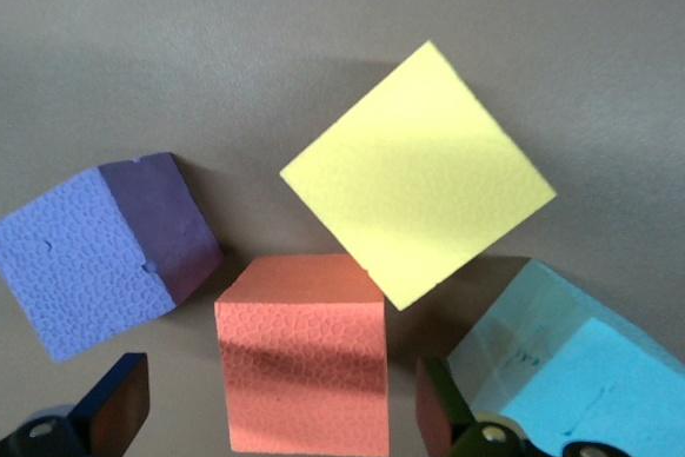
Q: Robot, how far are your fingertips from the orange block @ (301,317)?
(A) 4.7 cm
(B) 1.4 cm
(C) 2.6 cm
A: C
